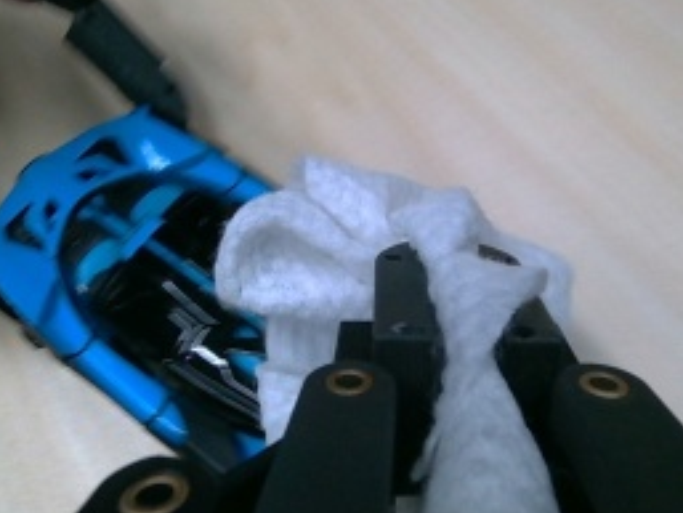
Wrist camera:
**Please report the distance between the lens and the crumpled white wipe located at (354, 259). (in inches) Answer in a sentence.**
I'd say 3.9 in.

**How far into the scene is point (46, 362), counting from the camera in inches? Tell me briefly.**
6.4 in.

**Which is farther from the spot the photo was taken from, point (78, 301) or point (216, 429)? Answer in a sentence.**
Point (78, 301) lies farther out.

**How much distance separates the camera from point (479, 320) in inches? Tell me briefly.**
Close to 3.2 in.

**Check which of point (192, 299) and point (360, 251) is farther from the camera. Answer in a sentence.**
The more distant is point (192, 299).

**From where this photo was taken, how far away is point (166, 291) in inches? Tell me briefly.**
Roughly 5.6 in.

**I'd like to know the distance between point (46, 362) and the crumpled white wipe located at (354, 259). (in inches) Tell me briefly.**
Just about 4.3 in.

